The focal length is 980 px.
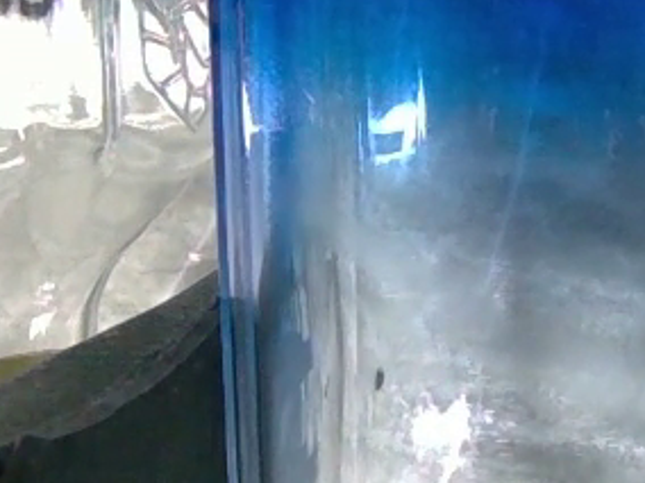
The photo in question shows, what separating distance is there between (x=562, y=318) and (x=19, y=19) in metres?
0.082

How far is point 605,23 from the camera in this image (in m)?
0.092

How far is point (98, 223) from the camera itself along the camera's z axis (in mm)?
165

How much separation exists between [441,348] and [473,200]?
0.052 ft

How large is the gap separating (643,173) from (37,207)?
0.094 m

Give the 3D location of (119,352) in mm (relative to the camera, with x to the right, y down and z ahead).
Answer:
(-19, 10, 104)

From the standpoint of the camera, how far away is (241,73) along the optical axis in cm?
10.2

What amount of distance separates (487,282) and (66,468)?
0.041 metres

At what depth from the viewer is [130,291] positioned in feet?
0.775

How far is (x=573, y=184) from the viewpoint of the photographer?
9.6cm

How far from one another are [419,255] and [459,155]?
0.011m

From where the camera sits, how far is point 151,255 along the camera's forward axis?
0.231 meters

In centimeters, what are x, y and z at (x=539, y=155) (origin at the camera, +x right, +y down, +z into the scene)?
(2.2, -0.8, 9.6)

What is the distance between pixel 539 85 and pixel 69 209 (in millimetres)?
86

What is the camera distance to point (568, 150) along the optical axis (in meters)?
0.095

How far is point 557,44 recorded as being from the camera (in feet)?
0.305

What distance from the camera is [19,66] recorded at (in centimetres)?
13.9

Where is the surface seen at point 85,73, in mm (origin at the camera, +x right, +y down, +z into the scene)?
(-30, -23, 139)
